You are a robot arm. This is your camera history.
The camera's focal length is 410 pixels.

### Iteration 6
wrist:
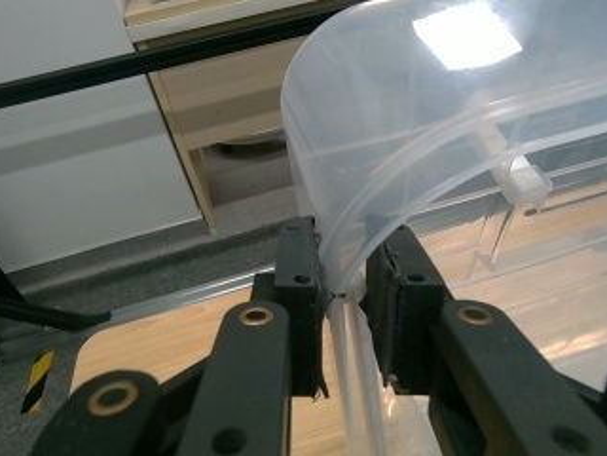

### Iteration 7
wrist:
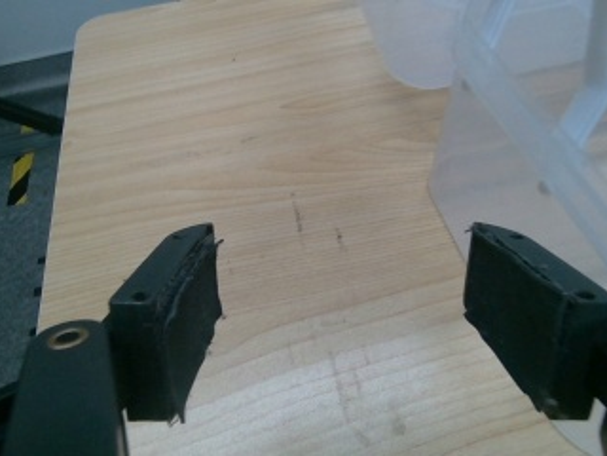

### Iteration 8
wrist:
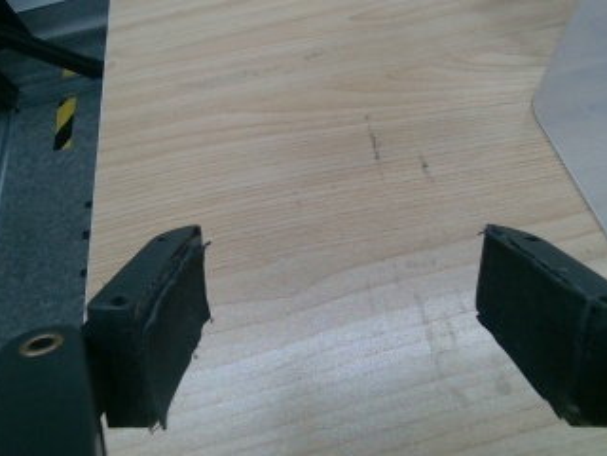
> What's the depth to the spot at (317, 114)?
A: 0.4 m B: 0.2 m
B
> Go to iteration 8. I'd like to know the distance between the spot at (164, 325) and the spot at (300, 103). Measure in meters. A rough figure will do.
0.2 m
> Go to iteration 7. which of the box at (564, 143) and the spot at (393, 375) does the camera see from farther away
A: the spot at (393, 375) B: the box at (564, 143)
A
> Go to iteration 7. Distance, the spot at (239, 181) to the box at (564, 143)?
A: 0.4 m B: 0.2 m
B
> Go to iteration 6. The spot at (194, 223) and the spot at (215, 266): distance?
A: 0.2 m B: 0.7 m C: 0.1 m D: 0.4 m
A
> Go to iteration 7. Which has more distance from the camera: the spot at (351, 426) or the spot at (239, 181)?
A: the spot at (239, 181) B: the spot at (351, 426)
A
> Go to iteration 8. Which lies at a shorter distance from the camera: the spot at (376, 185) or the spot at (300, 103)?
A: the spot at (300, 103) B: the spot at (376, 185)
B
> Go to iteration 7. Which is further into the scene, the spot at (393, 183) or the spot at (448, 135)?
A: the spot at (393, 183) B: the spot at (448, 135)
A
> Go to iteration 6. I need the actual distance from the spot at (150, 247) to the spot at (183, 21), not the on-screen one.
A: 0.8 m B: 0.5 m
A
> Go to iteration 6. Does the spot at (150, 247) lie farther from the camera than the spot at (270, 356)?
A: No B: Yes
B
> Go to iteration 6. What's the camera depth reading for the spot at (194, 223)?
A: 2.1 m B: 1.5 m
B
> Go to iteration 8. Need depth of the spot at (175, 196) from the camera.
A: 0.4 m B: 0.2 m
B
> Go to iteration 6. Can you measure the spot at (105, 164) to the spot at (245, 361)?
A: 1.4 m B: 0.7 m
A
